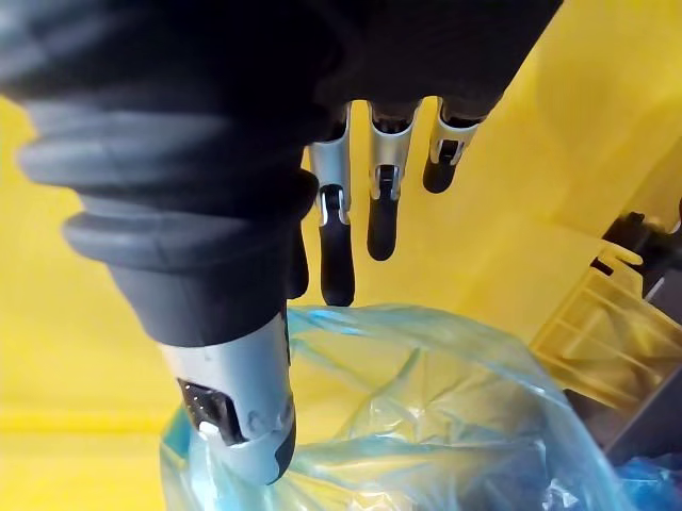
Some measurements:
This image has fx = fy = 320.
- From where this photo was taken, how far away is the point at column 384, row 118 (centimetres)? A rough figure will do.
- 11 centimetres
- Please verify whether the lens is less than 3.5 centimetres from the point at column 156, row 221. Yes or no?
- no
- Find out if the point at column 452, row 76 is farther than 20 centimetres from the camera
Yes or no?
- no
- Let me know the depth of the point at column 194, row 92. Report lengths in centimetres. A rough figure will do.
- 4 centimetres
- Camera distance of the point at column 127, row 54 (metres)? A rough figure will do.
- 0.04 metres
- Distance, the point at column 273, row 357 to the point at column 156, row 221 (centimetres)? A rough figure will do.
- 3 centimetres
